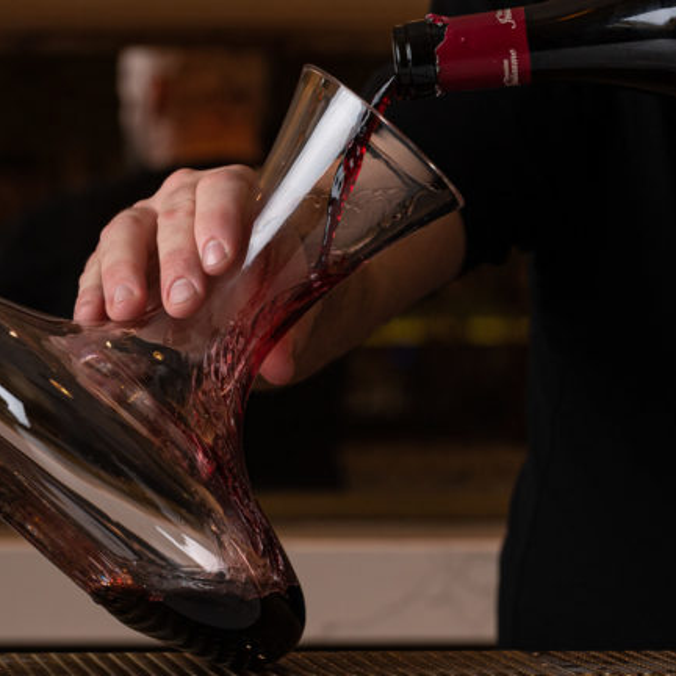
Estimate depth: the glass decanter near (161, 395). 77.6 cm
